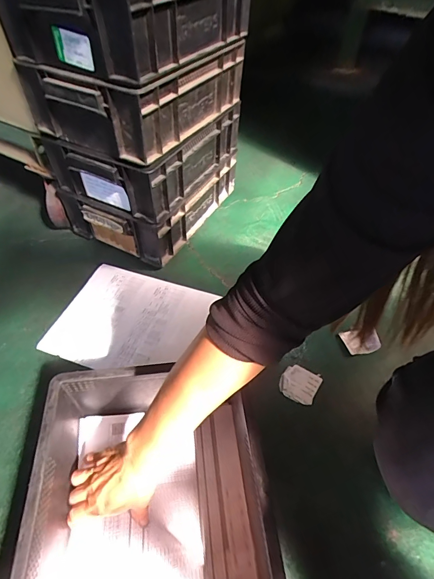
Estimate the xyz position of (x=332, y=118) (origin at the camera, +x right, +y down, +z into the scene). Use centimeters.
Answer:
(53.5, -79.3, 163.4)

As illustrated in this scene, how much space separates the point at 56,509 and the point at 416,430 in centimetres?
41.7

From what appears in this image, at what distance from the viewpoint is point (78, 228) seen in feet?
2.557

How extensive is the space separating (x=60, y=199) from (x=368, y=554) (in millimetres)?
781

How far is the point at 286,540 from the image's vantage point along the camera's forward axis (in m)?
0.436

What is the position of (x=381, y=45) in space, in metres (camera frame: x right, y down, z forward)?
(0.692, -1.028, 1.487)

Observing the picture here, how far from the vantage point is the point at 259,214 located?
34.06 inches

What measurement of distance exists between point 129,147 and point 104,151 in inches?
2.13

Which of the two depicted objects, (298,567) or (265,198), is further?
(265,198)

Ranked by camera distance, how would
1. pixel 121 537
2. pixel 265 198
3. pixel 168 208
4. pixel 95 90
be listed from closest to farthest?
pixel 121 537
pixel 95 90
pixel 168 208
pixel 265 198

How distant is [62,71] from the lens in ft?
1.667

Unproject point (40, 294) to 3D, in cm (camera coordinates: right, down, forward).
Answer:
(-34.2, 1.0, 68.5)

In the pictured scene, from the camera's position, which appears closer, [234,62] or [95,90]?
[95,90]

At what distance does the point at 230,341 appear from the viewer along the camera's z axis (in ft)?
0.997

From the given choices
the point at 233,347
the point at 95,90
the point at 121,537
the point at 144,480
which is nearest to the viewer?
the point at 233,347

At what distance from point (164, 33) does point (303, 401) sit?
57.1cm

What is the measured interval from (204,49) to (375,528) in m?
0.745

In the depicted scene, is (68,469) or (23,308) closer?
(68,469)

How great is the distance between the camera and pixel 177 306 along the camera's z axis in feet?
2.186

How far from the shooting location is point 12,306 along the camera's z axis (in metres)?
0.660

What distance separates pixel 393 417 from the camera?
236mm

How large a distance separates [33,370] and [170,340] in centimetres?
22.9

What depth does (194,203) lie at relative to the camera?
0.747m
